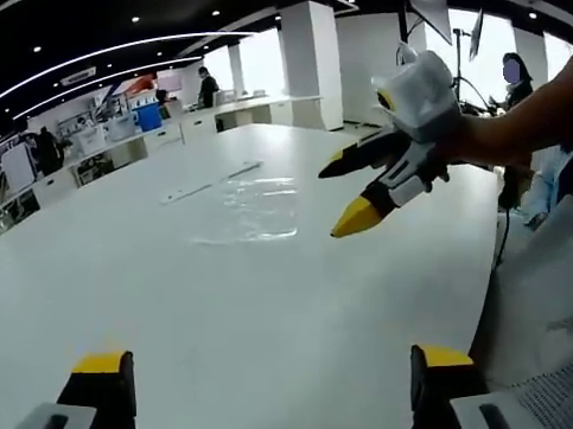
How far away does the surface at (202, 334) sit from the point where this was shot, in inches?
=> 9 in.
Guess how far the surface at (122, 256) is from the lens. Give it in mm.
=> 360 mm.
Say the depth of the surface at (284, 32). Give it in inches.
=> 158 in.
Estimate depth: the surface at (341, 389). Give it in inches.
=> 7 in.
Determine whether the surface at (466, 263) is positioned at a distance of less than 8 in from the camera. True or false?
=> False.
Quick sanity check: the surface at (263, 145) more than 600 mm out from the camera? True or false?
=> True.
